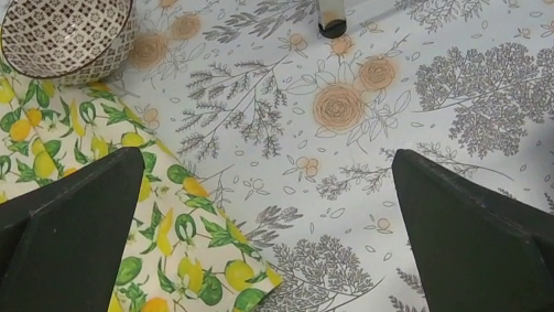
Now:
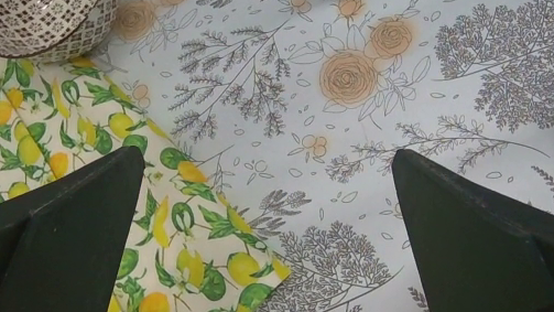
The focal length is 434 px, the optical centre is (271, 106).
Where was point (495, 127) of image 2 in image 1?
[466, 153]
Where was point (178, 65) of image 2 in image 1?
[187, 92]
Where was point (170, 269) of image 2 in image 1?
[171, 276]
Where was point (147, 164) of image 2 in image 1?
[154, 178]
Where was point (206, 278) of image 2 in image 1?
[205, 284]
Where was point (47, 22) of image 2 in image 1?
[69, 50]
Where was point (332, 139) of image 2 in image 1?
[322, 161]
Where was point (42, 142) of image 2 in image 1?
[57, 158]
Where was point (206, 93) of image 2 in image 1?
[211, 117]
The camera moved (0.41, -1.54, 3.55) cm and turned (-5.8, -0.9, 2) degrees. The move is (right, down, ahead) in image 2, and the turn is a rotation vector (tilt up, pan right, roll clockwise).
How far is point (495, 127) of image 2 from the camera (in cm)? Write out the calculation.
In image 1: (466, 153)
Lens distortion: small
Corrected for the turn = (466, 153) rotated by (5.8, 0.9, -2) degrees = (474, 102)
Disparity in y = 102 - 127 = -25 px
Pixels from centre = 102 - 106 = -4 px
Depth = (focal length * move down - pixels from centre * move ahead) / disparity = (434 * (-1.54) - (-4) * 3.55) / (-25) = (-668.36 - (-14.2)) / (-25) = -654.16 / (-25) = 26.2 cm
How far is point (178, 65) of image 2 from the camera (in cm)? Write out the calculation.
In image 1: (187, 92)
Lens distortion: small
Corrected for the turn = (187, 92) rotated by (5.8, 0.9, -2) degrees = (192, 51)
Disparity in x = 192 - 178 = 14 px
Pixels from centre = 192 - 271 = -79 px
Depth = (focal length * move right - pixels from centre * move ahead) / disparity = (434 * 0.41 - (-79) * 3.55) / 14 = (177.94 - (-280.45)) / 14 = 458.39 / 14 = 32.7 cm
